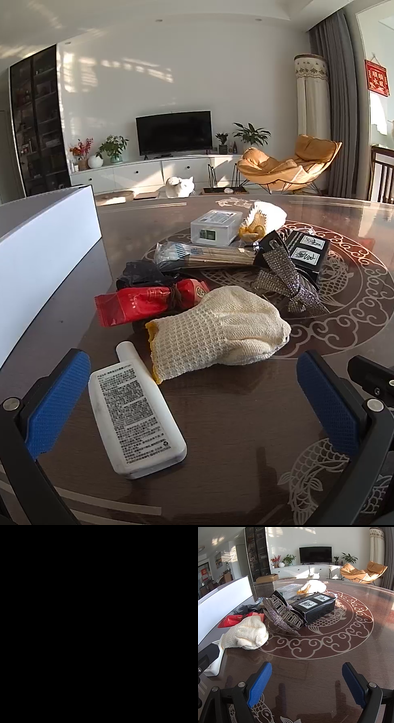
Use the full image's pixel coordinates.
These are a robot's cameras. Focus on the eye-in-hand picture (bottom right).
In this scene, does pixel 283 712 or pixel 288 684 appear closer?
pixel 283 712

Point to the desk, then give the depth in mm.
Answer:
[388,637], 158 mm

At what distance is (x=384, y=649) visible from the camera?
0.14 meters

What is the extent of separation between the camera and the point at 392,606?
0.27m

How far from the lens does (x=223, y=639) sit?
0.18 m

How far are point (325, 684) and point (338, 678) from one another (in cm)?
2.0

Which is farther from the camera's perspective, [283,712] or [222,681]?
[222,681]

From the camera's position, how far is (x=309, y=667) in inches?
5.59

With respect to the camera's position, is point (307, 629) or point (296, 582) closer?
point (307, 629)

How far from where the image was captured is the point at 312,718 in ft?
0.27

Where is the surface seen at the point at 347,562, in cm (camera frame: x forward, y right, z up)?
(214.6, 128.1, 170.6)

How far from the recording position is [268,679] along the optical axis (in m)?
0.10

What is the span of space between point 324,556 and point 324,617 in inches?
110.49

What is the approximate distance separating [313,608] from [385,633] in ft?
0.58

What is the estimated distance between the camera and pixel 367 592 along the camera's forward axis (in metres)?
0.36

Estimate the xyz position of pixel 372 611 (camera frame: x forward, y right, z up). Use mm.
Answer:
(242, 218, 46)

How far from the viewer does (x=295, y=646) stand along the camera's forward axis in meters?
0.18

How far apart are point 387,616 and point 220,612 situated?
556mm
